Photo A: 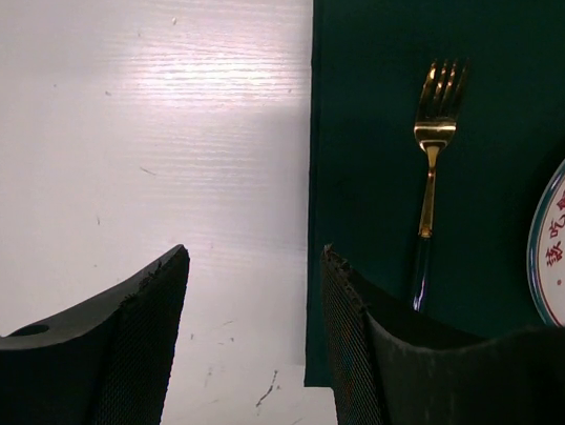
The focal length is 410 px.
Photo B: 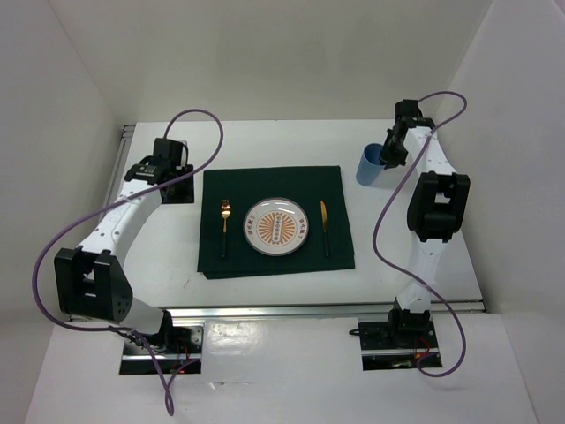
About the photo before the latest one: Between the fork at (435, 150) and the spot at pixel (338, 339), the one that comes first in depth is the spot at pixel (338, 339).
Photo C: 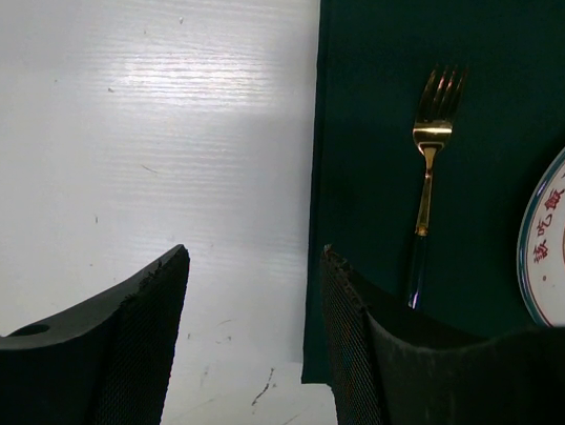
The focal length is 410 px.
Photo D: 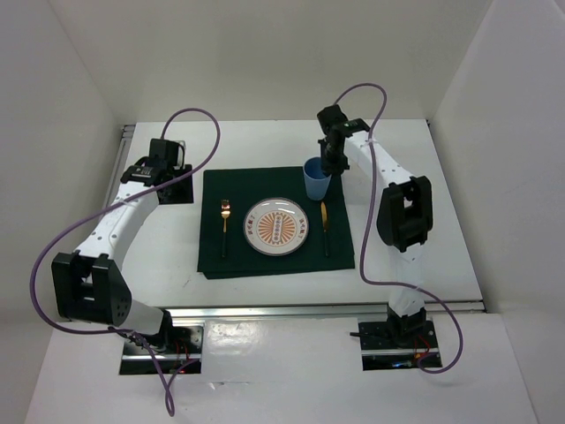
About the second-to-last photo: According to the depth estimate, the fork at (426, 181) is 27.3 centimeters from the camera.
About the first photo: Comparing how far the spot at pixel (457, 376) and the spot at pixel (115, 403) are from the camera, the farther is the spot at pixel (115, 403).
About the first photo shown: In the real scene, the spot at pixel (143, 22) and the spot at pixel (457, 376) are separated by 26.7 centimeters, point to point.
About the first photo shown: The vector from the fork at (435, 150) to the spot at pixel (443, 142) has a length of 0.7 centimeters.
